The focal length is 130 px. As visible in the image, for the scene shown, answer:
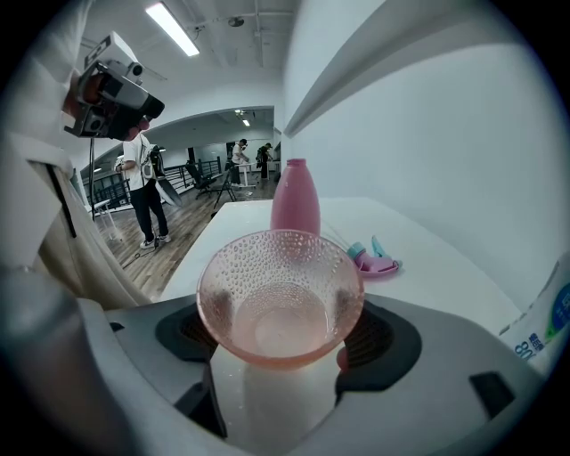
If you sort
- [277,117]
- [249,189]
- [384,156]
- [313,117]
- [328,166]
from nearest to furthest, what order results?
1. [384,156]
2. [328,166]
3. [313,117]
4. [277,117]
5. [249,189]

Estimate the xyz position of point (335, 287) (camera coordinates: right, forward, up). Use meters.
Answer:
(0.033, 0.075, -0.037)

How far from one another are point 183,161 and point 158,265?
14.896ft

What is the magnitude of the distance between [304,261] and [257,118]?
5658 millimetres

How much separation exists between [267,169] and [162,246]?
4264mm

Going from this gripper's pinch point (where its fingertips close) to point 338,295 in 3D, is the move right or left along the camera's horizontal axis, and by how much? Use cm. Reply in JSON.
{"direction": "right", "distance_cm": 4.0}

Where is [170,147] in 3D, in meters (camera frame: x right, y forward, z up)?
(-3.973, 3.612, 2.839)

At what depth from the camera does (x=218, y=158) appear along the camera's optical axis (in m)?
4.22

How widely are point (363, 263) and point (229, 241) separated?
0.816 feet

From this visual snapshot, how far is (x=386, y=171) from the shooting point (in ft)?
1.54

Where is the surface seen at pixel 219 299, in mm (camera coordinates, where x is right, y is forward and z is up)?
(-36, 69, -43)

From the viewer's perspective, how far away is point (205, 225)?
2017 millimetres

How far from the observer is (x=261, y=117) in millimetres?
4070

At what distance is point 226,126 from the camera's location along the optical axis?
13.074ft

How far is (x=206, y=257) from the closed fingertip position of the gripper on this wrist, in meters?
0.17

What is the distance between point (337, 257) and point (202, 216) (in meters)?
2.72

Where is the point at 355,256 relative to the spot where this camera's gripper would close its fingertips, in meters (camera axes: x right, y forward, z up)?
(0.122, 0.086, 0.006)

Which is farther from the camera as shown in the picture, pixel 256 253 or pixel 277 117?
pixel 277 117

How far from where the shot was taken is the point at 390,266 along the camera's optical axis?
0.17 meters

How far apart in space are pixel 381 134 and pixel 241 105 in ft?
10.95

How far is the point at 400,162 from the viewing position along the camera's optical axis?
0.39 meters

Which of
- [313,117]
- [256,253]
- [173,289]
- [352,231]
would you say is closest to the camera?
[256,253]

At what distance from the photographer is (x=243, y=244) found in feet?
0.28

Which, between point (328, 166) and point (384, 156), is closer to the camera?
point (384, 156)

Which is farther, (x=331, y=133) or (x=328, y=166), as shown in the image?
(x=328, y=166)

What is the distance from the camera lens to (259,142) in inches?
177.32

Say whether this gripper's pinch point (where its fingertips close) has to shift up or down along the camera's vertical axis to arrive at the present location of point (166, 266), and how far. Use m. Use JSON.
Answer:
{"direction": "down", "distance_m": 0.381}
